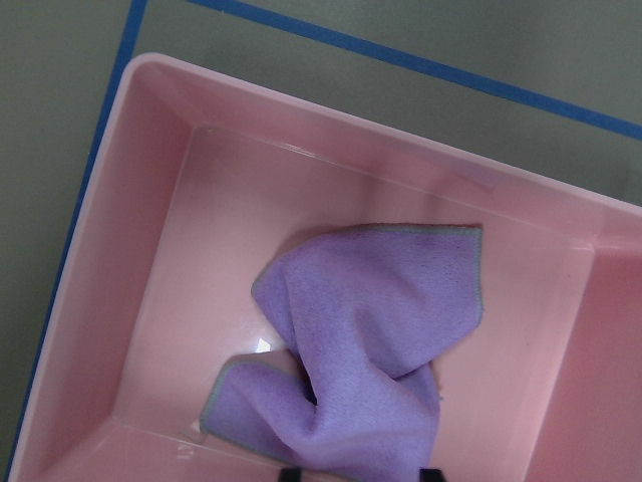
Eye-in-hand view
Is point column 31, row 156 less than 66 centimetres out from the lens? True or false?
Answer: True.
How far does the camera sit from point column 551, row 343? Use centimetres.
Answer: I'd estimate 33.4 centimetres.
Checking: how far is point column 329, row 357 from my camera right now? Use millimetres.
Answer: Estimated at 274 millimetres.
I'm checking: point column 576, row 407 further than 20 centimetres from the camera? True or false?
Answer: True.
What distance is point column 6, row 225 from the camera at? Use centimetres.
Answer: Maybe 32.1 centimetres.
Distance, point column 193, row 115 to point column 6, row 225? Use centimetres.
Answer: Straight line: 15.5 centimetres.
